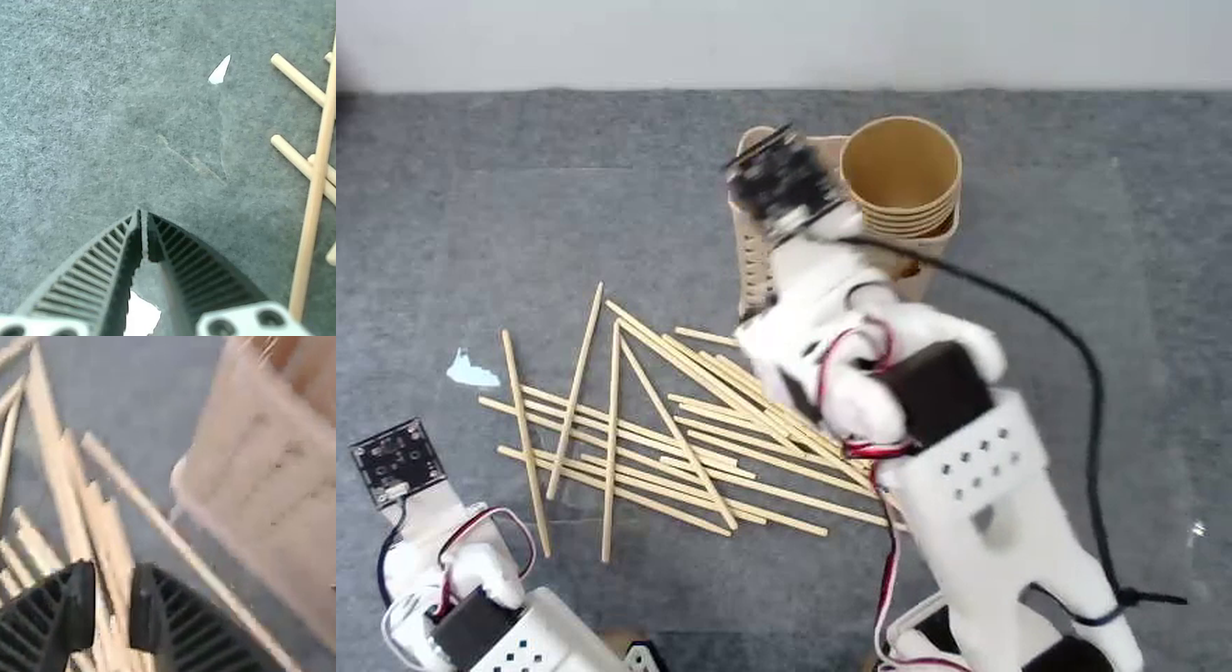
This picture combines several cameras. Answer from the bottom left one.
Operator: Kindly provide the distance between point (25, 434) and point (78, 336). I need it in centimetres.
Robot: around 7.2 cm
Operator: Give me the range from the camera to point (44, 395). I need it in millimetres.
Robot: around 328 mm
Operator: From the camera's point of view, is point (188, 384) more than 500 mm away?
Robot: no
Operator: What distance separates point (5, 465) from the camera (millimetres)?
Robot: around 314 mm
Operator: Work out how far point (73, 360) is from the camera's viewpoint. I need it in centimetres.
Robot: around 33.7 cm
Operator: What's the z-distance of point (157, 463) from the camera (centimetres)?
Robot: around 32.6 cm
